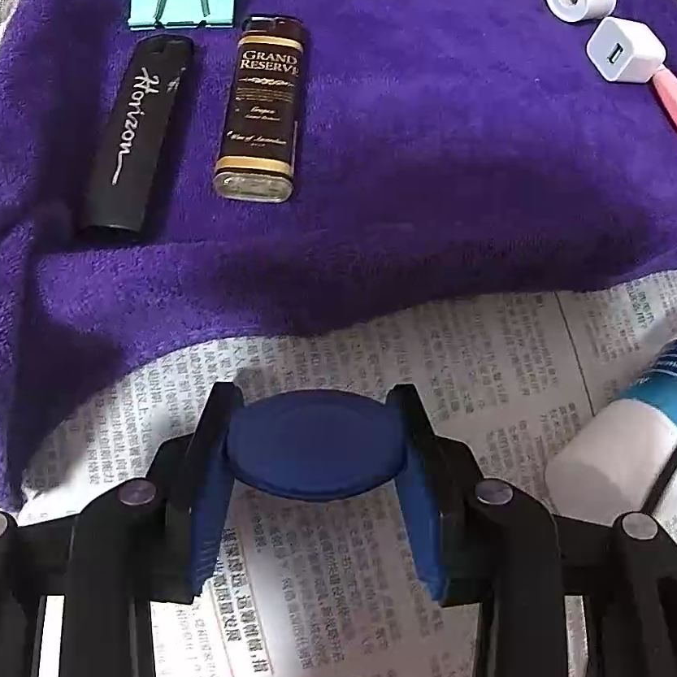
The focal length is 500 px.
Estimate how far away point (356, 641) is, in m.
0.102
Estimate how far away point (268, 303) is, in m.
0.113
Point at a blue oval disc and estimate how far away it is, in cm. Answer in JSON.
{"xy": [318, 451], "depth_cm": 9.6}
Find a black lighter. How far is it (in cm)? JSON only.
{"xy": [139, 134], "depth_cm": 13.8}
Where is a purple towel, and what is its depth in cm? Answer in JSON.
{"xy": [444, 162], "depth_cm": 16.1}
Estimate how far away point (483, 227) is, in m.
0.114
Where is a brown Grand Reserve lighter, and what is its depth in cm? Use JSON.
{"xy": [261, 110], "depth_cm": 14.8}
